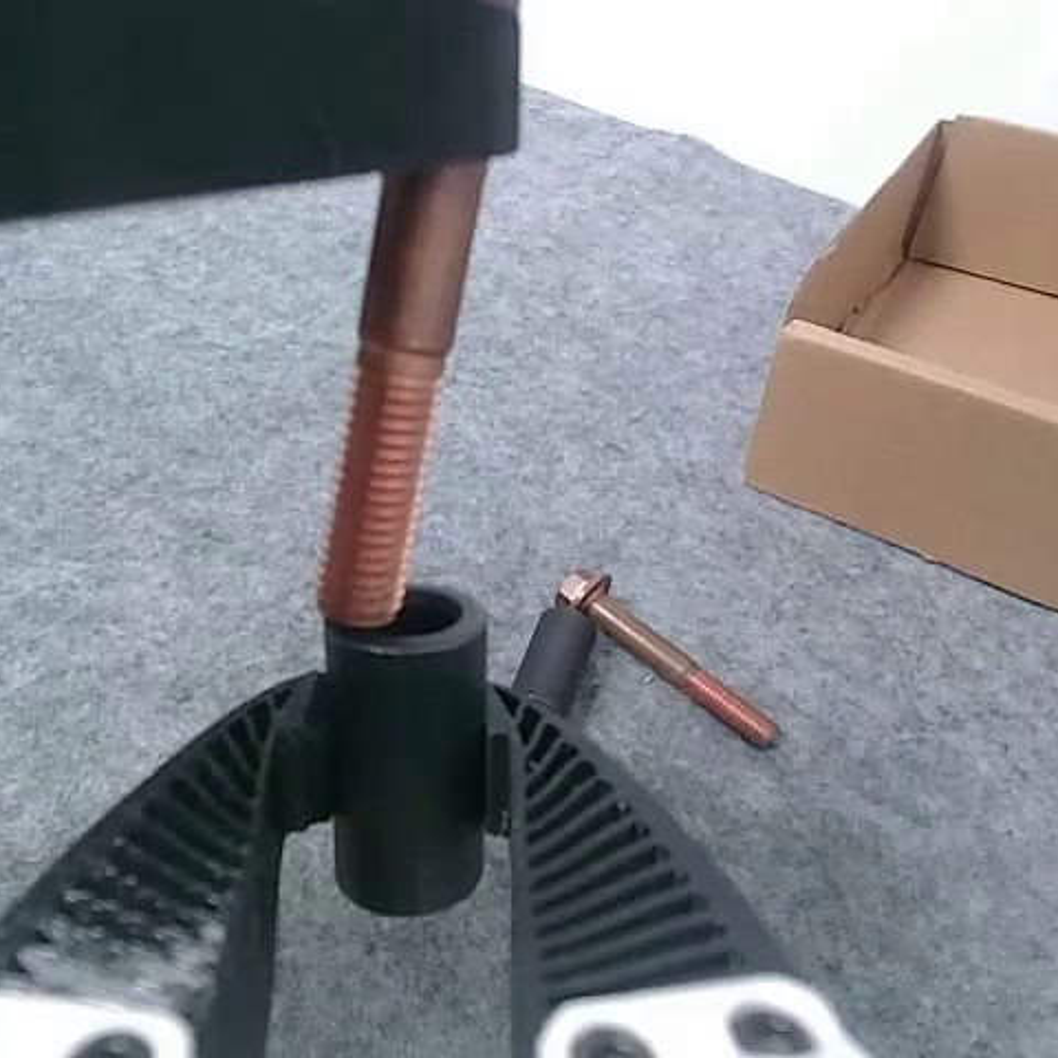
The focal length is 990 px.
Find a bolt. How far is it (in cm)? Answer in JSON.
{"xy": [585, 589], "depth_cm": 30.2}
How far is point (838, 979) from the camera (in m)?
0.239
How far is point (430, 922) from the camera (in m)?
0.248
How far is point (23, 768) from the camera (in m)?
0.275
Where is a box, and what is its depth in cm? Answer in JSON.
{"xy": [953, 408], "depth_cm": 29.1}
